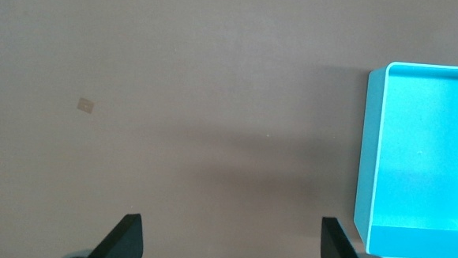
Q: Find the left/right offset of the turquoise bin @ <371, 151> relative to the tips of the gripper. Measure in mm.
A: 212 millimeters to the right
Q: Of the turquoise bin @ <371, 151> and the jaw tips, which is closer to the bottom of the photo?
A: the jaw tips
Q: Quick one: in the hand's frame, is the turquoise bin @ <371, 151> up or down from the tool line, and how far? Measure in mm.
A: 46 millimeters down
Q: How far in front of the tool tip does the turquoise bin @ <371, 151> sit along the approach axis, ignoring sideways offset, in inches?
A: 13.7 inches
